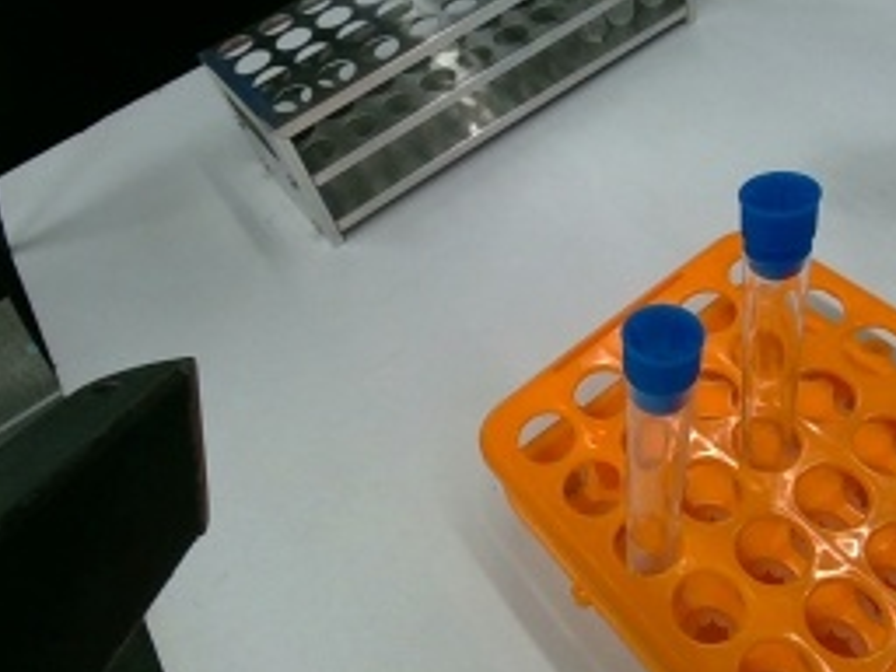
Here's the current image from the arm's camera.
**Question:** The orange rack at x=817, y=631 and the metal rack at x=372, y=82: which is further from the camera?
Options: the orange rack | the metal rack
**Answer:** the metal rack

**Question:** Length of the blue cap at x=775, y=194?
Options: 2 cm | 9 cm | 5 cm
**Answer:** 2 cm

**Question:** What distance is the blue cap at x=775, y=194 from the camera at?
Options: 141 cm | 68 cm | 16 cm | 33 cm
**Answer:** 16 cm

**Question:** I'd like to know the distance between the metal rack at x=372, y=82 and the orange rack at x=817, y=631.
Options: 15 cm | 28 cm | 50 cm | 8 cm
**Answer:** 28 cm

